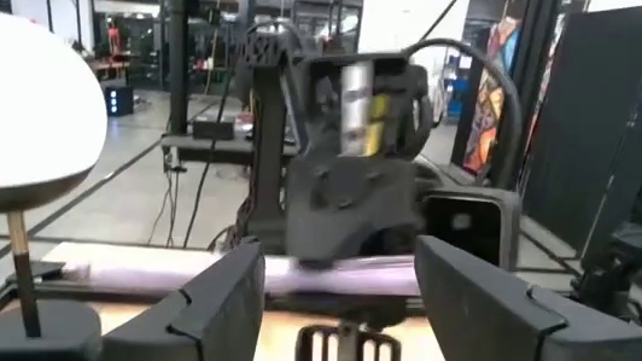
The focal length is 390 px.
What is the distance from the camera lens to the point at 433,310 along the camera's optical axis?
96 mm

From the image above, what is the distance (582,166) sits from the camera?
3.00m

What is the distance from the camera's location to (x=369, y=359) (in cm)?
22.6

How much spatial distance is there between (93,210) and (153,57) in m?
2.92

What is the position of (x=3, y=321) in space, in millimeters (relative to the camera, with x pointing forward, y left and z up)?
(484, 415, -184)

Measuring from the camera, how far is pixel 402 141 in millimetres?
207

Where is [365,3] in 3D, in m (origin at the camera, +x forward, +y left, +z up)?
(4.755, -0.527, 2.150)

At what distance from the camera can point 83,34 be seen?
474.5 centimetres

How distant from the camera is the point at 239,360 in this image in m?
0.08

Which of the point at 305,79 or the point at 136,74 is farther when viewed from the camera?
the point at 136,74

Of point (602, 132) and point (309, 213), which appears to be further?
point (602, 132)

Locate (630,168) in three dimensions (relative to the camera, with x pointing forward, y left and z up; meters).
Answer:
(2.615, -2.010, 0.078)

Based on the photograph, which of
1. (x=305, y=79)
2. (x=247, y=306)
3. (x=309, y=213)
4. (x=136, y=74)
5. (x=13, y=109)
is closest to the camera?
(x=247, y=306)

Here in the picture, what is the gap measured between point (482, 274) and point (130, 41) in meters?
5.77

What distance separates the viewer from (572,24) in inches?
125.84

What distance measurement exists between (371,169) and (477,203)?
65 mm

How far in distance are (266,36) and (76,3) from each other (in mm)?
5479

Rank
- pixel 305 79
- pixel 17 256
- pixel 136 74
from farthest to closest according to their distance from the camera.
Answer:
1. pixel 136 74
2. pixel 17 256
3. pixel 305 79

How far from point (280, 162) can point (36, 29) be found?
0.31 metres

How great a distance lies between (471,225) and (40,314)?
56.4 centimetres

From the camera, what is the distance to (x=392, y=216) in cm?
18.2

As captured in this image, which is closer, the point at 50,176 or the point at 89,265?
the point at 50,176

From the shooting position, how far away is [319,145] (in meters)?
0.21
